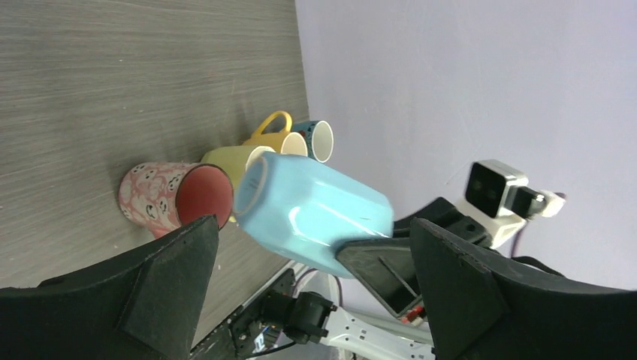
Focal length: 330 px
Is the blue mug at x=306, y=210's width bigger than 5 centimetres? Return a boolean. true
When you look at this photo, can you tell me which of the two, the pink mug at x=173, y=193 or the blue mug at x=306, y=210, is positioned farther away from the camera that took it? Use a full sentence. Between the pink mug at x=173, y=193 and the blue mug at x=306, y=210, the more distant from the lens is the pink mug.
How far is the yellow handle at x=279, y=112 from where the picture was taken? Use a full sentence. The depth of the yellow handle at x=279, y=112 is 56 centimetres.
